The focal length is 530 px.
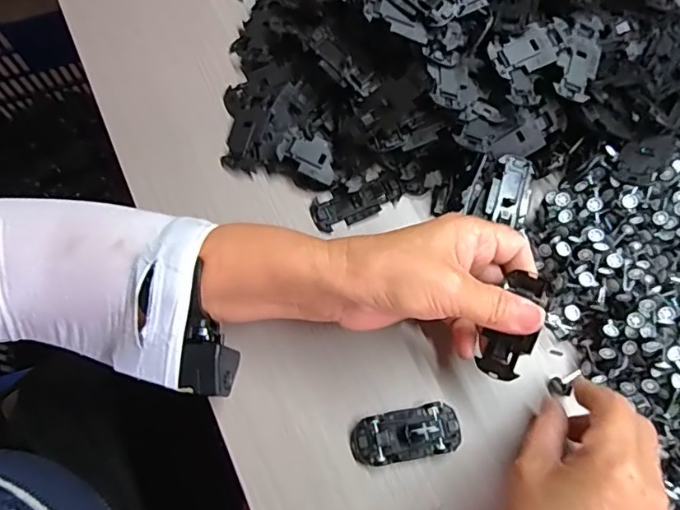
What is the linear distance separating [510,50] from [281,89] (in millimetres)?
162

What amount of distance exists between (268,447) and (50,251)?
17.6 cm

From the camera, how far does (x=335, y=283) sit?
0.288 meters

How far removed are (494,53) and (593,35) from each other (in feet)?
0.261

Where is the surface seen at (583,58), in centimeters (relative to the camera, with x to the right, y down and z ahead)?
(16.5, -13.3, 36.0)

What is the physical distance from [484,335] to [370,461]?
0.105 metres

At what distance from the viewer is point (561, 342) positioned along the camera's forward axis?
1.185ft

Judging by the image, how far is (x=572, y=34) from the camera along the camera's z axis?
0.359 meters

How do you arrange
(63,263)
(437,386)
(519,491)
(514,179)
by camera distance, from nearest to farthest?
(519,491) < (63,263) < (437,386) < (514,179)

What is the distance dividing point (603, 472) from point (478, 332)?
0.329ft

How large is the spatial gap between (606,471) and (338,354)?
0.164 metres

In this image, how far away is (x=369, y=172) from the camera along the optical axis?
38.8 centimetres

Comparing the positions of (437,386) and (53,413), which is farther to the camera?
(53,413)

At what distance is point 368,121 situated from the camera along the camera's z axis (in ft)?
1.171

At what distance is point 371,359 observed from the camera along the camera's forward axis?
0.349 meters

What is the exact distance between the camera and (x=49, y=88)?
3.590 feet

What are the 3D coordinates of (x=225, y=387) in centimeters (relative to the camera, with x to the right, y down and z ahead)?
(-6.8, 7.9, 31.6)

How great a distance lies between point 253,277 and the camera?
30.2 centimetres

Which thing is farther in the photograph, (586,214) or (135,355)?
(586,214)

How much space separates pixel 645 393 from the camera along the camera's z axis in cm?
33.6

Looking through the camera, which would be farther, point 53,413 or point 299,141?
point 53,413

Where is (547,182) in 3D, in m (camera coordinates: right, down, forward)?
(0.151, -0.053, 0.387)

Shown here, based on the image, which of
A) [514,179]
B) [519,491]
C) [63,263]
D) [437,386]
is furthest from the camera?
[514,179]
